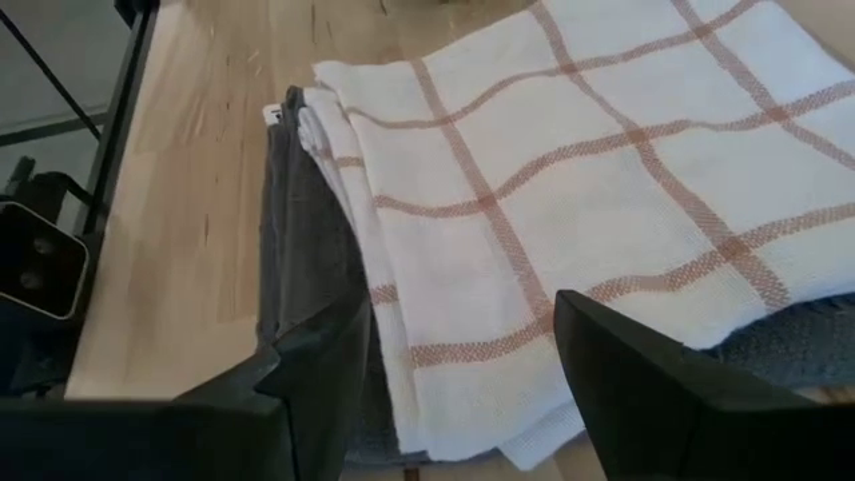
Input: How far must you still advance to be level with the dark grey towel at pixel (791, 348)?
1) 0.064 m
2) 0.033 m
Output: 2
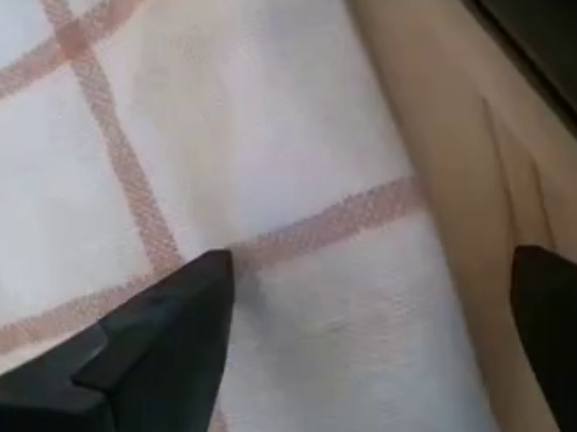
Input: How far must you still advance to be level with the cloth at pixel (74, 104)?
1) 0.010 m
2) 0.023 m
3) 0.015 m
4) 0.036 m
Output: 4
